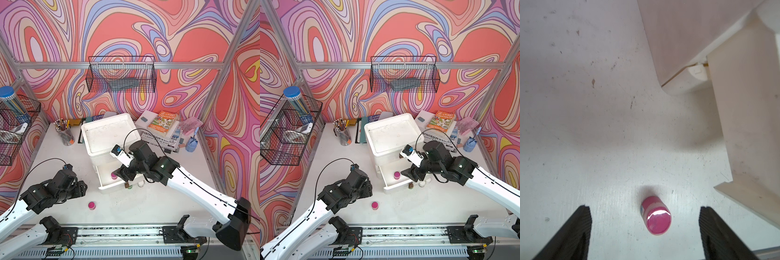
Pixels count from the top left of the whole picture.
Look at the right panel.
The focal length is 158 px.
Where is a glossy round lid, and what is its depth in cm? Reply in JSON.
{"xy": [657, 218], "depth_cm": 19.3}
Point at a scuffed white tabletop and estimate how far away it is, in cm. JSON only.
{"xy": [522, 110], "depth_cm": 18.4}
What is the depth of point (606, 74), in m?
0.210
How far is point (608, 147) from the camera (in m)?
0.208
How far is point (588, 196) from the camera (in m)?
0.201
